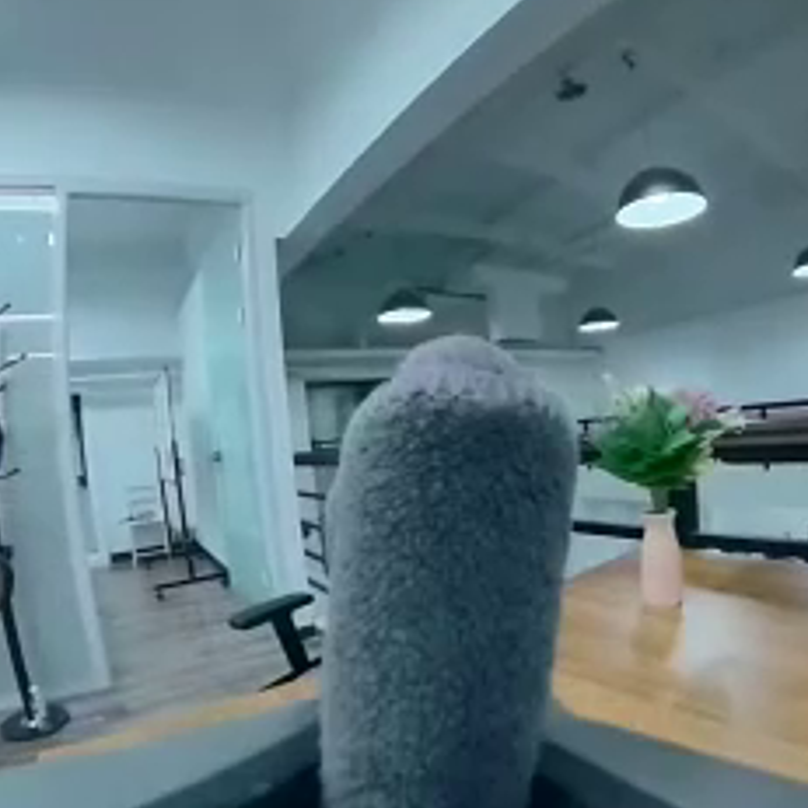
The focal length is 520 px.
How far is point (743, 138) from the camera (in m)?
3.424
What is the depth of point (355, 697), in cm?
6.7
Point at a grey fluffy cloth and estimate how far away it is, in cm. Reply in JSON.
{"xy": [452, 494], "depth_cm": 6.8}
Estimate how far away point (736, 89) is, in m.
2.892
